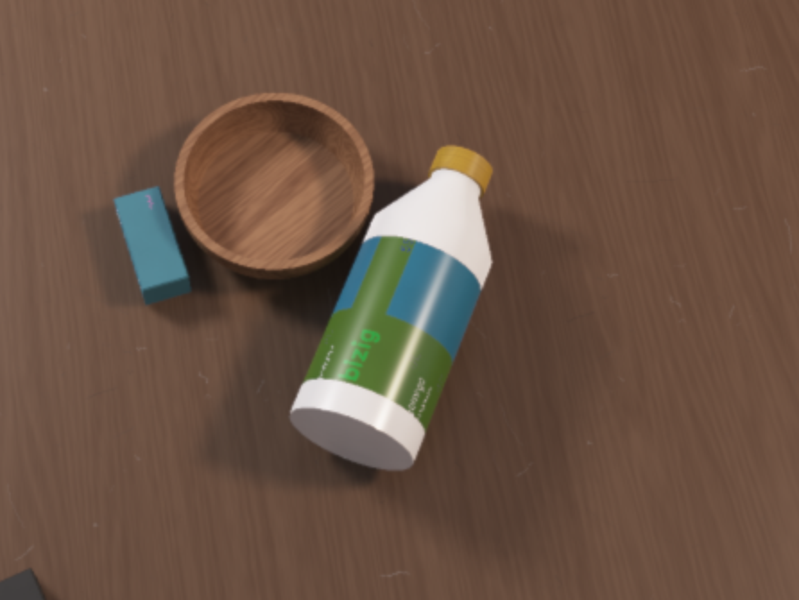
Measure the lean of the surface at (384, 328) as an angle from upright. Roughly 87 degrees
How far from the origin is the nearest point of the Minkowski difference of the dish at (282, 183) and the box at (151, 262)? Roughly 0.006m
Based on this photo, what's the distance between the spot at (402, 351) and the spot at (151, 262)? Roughly 0.146m
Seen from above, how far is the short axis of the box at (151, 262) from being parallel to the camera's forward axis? Roughly 71 degrees
